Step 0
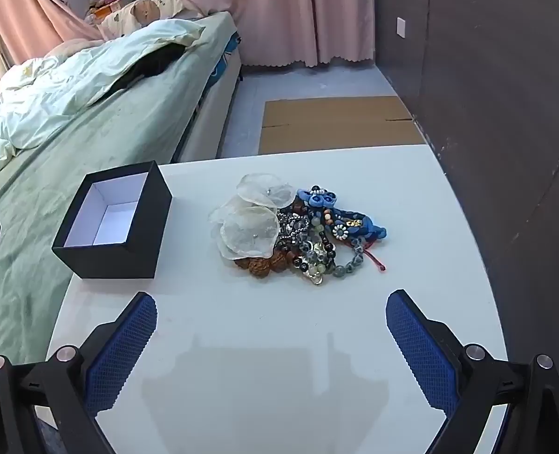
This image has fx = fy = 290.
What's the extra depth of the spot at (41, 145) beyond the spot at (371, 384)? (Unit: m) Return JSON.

{"value_m": 0.333}

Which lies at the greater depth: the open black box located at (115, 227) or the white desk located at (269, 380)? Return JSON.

{"value": "open black box"}

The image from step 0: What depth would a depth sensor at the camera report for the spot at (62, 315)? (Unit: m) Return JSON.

{"value_m": 0.246}

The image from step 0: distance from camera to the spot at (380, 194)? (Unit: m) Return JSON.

{"value_m": 0.302}

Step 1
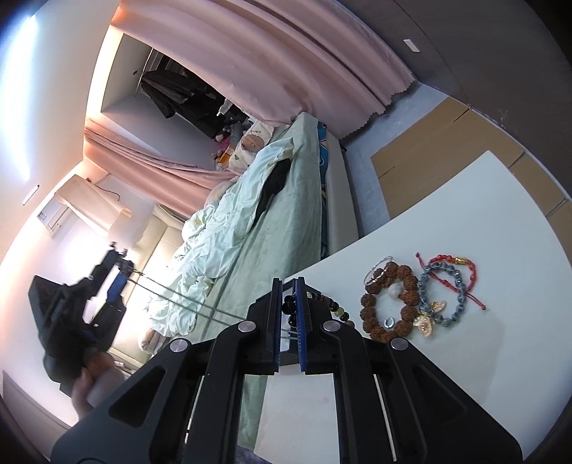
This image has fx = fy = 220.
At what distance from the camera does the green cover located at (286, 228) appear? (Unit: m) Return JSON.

{"value_m": 0.632}

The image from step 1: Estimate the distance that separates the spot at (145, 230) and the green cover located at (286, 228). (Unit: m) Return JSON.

{"value_m": 2.295}

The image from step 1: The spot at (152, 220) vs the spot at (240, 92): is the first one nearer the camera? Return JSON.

{"value": false}

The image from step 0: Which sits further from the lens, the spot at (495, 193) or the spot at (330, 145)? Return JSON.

{"value": "spot at (330, 145)"}

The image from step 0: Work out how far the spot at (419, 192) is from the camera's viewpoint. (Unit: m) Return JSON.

{"value_m": 0.295}

